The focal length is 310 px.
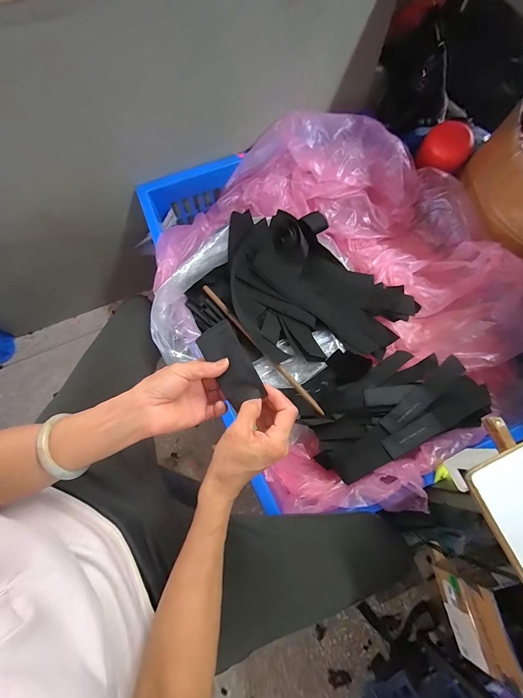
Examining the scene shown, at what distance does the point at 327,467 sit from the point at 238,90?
85.2cm

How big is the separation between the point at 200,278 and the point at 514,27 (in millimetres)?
1315

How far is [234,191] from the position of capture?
0.785 m

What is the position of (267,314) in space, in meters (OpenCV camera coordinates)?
(0.013, -0.073, 0.642)

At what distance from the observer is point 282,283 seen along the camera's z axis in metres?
0.648

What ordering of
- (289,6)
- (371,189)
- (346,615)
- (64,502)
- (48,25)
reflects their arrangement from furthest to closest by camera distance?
(346,615), (371,189), (289,6), (48,25), (64,502)

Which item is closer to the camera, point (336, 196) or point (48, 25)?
point (48, 25)

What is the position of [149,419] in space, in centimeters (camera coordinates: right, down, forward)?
(-11.7, 7.3, 31.9)

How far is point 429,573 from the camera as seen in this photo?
841 mm

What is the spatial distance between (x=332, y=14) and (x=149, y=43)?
0.352 meters

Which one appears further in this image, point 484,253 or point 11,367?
point 11,367

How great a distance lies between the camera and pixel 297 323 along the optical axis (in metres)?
0.639

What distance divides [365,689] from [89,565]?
865mm

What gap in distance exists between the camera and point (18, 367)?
1013mm

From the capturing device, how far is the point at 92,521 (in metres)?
0.356

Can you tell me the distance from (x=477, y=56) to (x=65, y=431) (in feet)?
5.276

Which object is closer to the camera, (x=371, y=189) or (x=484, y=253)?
(x=484, y=253)

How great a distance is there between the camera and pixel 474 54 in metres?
1.046

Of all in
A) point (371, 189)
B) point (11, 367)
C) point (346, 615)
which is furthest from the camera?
point (11, 367)

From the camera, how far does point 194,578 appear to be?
29.5cm

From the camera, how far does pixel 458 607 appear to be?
2.147 feet

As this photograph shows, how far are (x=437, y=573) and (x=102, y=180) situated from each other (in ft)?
3.808

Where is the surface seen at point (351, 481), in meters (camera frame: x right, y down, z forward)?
(0.163, 0.239, 0.556)
